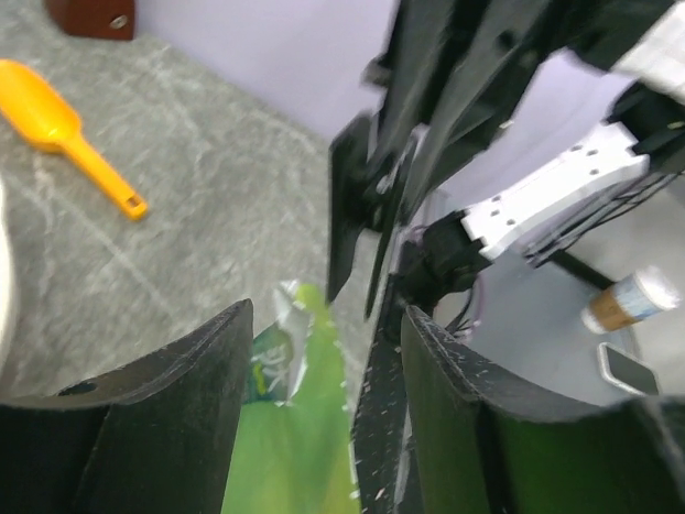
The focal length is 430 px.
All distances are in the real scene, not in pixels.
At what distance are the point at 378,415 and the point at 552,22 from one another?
427 mm

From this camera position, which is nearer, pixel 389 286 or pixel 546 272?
pixel 389 286

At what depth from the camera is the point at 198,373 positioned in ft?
0.307

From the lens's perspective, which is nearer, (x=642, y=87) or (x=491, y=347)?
(x=642, y=87)

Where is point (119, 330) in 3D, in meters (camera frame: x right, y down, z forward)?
(-0.218, 0.072, 0.420)

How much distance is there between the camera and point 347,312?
0.569 meters

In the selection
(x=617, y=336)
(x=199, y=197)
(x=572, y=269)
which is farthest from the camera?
(x=572, y=269)

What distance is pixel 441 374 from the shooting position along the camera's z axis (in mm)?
88

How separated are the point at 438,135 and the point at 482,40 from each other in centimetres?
3.8

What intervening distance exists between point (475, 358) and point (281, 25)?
74.0 cm

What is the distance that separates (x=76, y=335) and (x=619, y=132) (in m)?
0.583

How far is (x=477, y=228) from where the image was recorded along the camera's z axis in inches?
20.54

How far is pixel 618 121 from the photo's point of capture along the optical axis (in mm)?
459

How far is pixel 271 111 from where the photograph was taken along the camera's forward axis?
755 millimetres

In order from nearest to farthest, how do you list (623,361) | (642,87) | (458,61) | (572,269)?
(458,61)
(642,87)
(623,361)
(572,269)

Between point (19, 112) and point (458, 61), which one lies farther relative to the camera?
point (19, 112)

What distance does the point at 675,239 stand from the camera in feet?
2.851

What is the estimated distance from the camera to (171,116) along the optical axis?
0.632 m

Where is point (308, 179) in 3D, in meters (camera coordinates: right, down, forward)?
(-0.053, -0.123, 0.693)

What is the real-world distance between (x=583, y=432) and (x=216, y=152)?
64.7 cm

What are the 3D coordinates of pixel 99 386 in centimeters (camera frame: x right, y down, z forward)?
(-4.4, 2.3, 7.7)

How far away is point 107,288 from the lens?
43.9 cm

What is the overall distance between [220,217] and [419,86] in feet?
1.446
